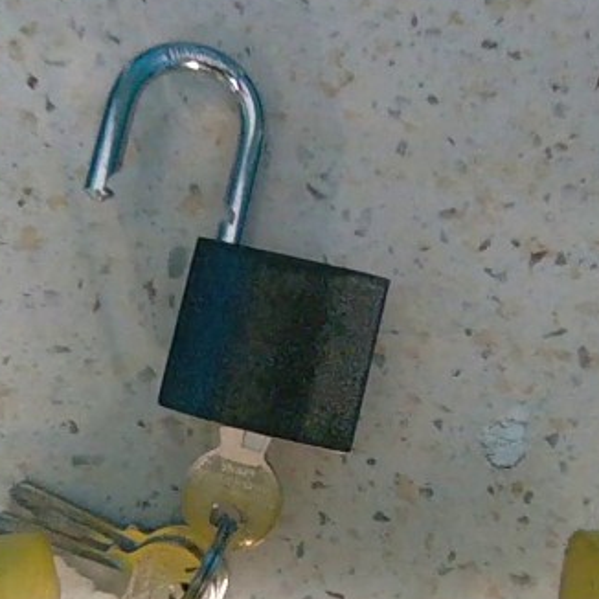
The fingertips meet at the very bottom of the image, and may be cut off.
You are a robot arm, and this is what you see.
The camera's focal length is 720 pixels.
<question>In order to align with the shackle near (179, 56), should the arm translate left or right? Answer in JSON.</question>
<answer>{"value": "left"}</answer>
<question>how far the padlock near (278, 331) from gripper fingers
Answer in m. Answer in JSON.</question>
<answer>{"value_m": 0.036}</answer>
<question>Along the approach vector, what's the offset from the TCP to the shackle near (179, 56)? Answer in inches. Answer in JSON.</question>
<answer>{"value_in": 2.3}</answer>
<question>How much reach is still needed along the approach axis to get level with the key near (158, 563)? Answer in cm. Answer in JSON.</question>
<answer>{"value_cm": 1.9}</answer>
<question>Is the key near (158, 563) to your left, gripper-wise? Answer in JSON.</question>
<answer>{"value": true}</answer>
